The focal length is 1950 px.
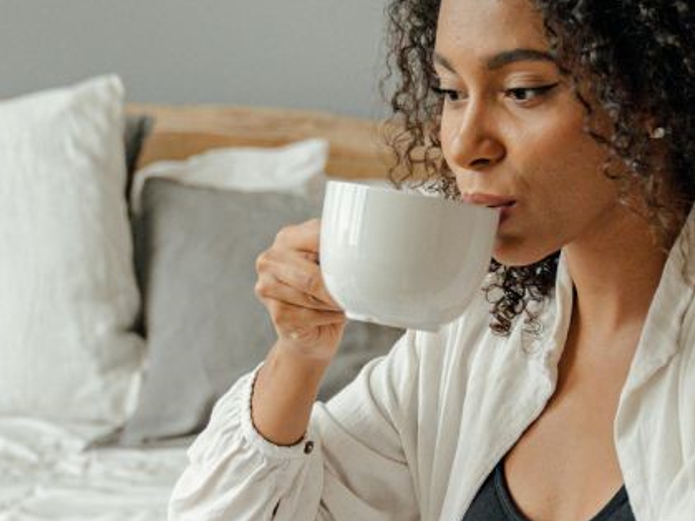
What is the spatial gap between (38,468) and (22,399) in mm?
184

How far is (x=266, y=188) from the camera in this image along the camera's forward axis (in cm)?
292

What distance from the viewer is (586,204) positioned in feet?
4.44

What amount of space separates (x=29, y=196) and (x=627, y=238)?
1.60 meters

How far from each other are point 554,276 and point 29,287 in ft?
4.79

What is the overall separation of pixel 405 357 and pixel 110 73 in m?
1.93

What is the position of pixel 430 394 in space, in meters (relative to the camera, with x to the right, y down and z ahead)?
(0.06, 0.10, 1.50)

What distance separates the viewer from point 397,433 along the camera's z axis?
1.51m

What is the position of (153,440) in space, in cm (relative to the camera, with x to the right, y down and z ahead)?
(-27, 25, 274)

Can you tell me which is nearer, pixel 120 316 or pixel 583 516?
pixel 583 516

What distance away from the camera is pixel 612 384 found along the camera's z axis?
141 cm

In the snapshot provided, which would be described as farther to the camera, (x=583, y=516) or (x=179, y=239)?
(x=179, y=239)

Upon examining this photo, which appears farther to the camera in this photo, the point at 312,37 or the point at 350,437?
the point at 312,37

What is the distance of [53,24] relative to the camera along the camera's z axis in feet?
11.0

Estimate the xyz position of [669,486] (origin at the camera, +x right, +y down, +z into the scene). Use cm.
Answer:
(21, 15, 128)

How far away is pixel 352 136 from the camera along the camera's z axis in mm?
3153

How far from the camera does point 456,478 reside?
145 centimetres

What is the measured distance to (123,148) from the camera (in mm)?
3031

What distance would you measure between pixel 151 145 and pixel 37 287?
44 centimetres

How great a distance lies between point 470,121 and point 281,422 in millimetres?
273

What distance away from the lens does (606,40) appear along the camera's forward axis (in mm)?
1320
